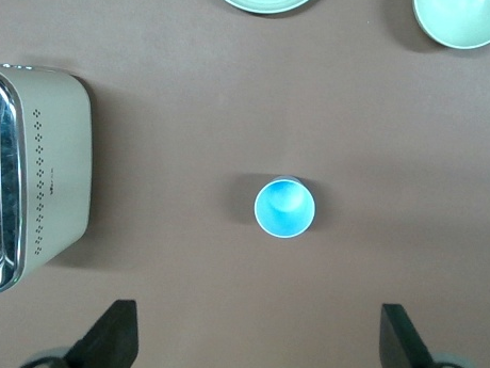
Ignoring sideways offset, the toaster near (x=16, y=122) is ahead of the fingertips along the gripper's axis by 26.5cm.
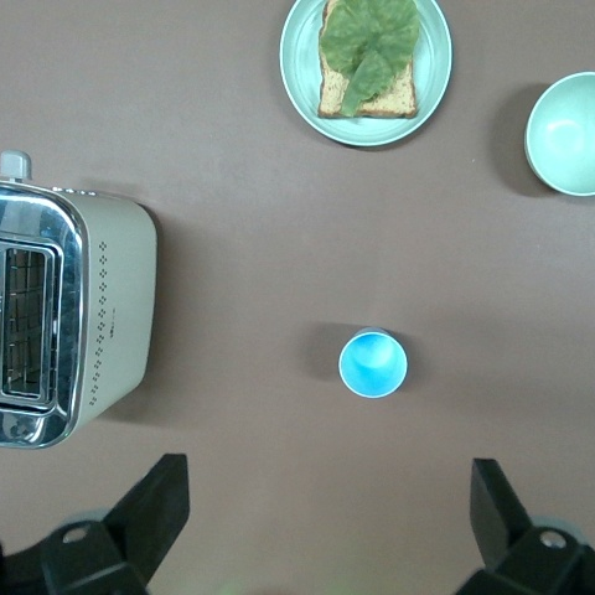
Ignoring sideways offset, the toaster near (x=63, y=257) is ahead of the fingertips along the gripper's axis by 27.8cm.
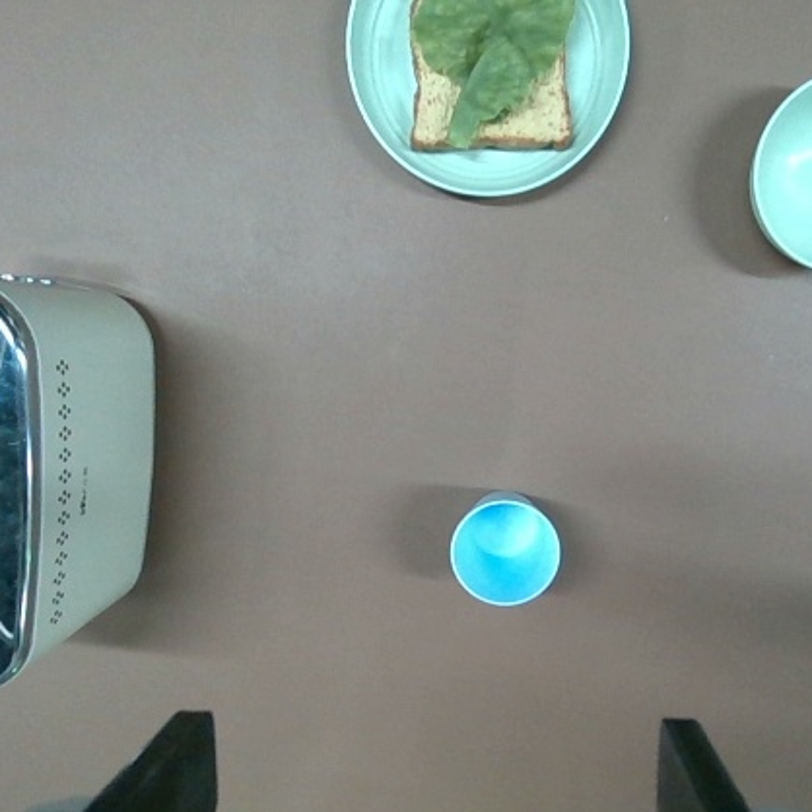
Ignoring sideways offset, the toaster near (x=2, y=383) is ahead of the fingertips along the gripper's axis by 26.3cm.
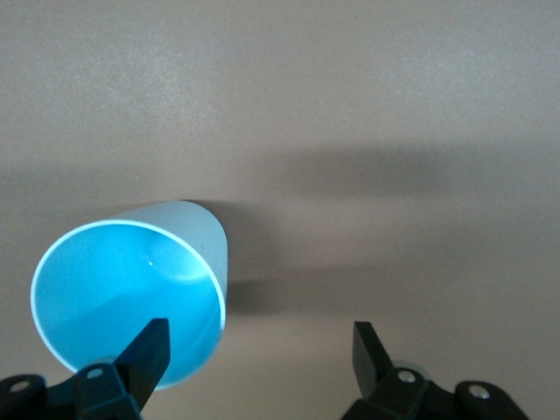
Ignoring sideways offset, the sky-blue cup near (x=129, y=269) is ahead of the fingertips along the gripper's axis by 3.7cm.
